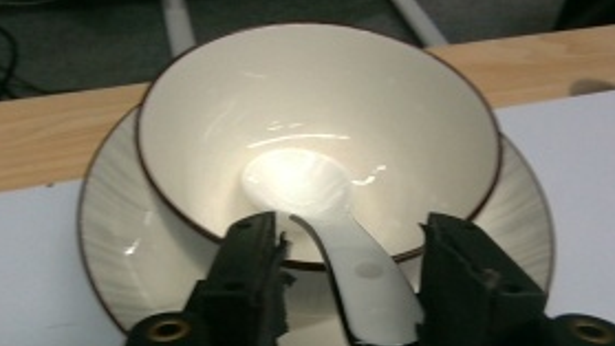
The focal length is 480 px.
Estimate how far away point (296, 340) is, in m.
0.17
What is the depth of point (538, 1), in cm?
166.3
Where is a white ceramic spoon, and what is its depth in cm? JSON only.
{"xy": [294, 181], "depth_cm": 18.8}
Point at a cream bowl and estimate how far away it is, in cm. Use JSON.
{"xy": [327, 89], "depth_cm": 19.1}
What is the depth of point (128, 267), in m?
0.17
